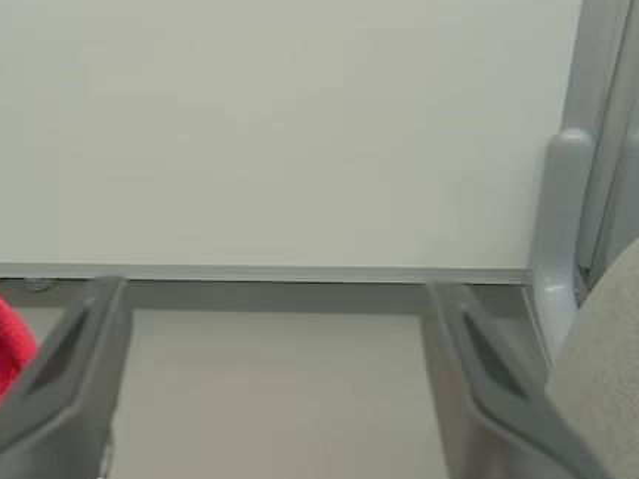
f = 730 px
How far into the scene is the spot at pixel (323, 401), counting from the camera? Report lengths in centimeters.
About 71.7 cm.

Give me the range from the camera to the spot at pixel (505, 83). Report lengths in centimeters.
About 66.2 cm.

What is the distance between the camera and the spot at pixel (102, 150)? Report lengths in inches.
About 27.9 in.

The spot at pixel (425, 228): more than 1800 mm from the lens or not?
No.

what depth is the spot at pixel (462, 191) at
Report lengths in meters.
About 0.722 m.

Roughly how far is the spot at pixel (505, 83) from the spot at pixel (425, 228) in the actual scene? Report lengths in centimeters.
About 16.4 cm.

